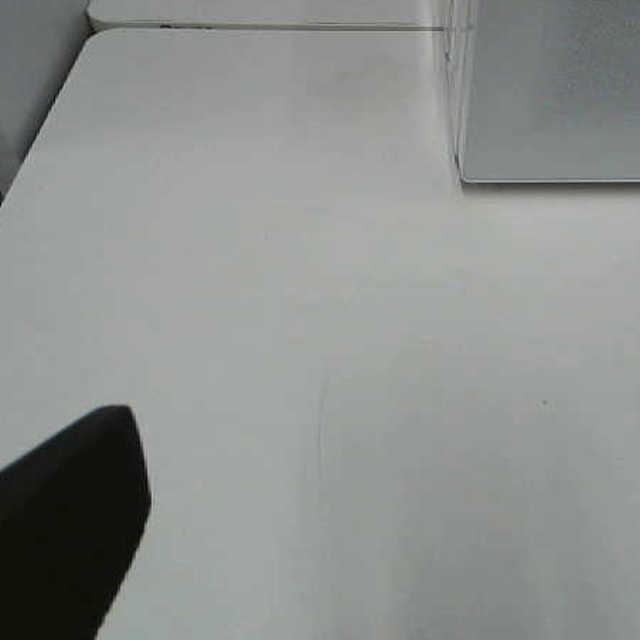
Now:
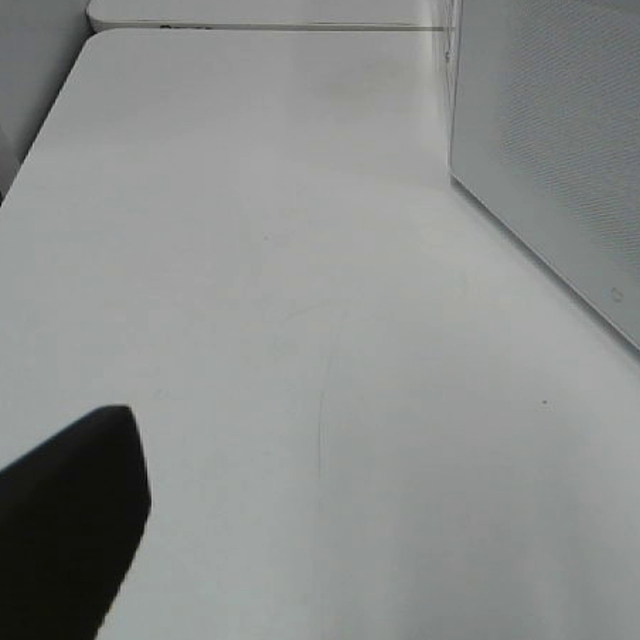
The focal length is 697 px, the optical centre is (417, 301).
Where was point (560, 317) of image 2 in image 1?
[560, 318]
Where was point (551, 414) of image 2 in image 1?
[552, 414]
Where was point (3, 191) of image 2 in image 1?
[3, 191]
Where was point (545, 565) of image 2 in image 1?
[546, 566]
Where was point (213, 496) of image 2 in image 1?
[213, 496]
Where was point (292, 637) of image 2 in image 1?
[293, 638]
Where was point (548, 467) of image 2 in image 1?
[549, 468]
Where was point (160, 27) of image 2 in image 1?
[160, 27]
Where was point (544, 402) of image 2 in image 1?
[544, 403]
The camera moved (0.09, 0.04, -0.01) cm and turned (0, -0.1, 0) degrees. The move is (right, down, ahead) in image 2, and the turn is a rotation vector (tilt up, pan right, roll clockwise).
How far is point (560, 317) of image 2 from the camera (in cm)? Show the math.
In image 1: (560, 318)
Lens distortion: small
With the camera's turn undone = (560, 318) rotated by (0, 0.1, 0) degrees = (561, 318)
Shift in x = 561 - 560 = 1 px, too small to triangulate
Estimated depth ~ 46.7 cm
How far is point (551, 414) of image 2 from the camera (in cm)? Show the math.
In image 1: (552, 414)
Lens distortion: small
With the camera's turn undone = (552, 414) rotated by (0, 0.1, 0) degrees = (553, 414)
Shift in x = 553 - 551 = 2 px, too small to triangulate
Estimated depth ~ 41.8 cm
